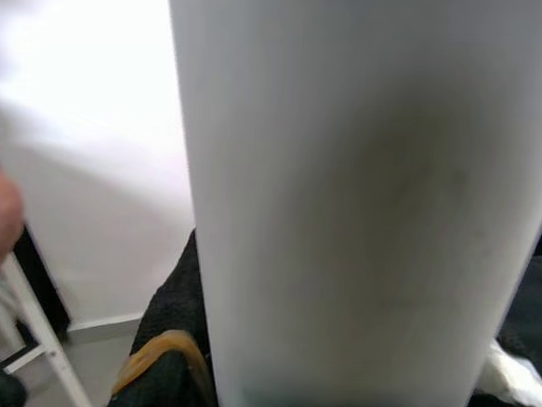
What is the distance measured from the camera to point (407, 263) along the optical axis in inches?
2.04

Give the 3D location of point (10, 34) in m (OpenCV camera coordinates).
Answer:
(-0.576, -0.373, 0.832)

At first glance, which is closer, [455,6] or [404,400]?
[455,6]

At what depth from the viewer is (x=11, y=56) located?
0.851m

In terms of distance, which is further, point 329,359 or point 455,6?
point 329,359

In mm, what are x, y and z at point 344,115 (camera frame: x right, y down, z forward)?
(9, -10, 44)

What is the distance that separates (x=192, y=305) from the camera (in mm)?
69

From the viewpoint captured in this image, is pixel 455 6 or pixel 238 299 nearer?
pixel 455 6

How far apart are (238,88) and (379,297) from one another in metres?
0.035

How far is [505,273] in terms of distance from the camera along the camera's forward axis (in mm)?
57

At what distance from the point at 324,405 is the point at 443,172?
0.144 ft

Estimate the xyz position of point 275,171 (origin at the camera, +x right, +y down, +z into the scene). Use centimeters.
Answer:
(0.1, -0.4, 5.0)

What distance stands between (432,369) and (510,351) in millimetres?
20

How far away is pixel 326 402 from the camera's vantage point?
6.3 centimetres

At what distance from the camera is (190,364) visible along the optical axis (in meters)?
0.067

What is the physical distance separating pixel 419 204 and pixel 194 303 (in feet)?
0.142

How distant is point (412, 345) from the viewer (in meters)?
0.058

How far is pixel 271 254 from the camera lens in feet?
0.181

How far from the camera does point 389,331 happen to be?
5.7cm

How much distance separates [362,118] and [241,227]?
0.078 ft
